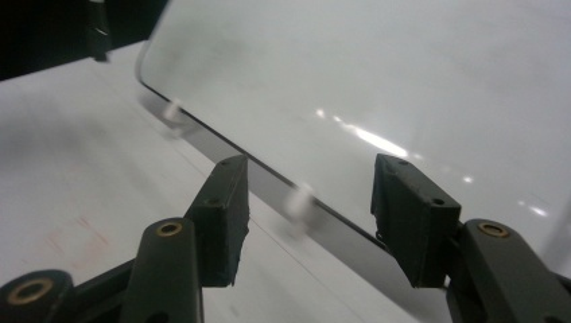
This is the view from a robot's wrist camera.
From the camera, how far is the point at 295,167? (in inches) about 7.8 in
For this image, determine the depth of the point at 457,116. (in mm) about 154 mm
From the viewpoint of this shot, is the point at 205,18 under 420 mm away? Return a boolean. true
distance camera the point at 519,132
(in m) about 0.138 m
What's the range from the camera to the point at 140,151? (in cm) about 28.5 cm
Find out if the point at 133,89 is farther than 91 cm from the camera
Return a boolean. false
